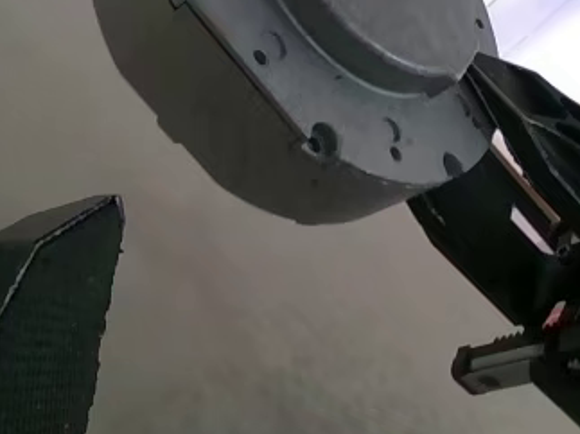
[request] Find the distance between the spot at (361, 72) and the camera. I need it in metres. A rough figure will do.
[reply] Its depth is about 0.12 m.
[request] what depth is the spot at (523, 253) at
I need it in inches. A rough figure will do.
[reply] Maybe 7 in.
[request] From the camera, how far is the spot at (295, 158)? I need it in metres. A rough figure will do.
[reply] Maybe 0.11 m.
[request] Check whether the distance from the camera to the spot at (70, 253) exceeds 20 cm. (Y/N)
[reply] N
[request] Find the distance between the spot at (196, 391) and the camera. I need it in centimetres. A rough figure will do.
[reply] Its depth is about 22 cm.
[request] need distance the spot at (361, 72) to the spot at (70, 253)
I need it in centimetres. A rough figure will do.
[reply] It comes to 6 cm.
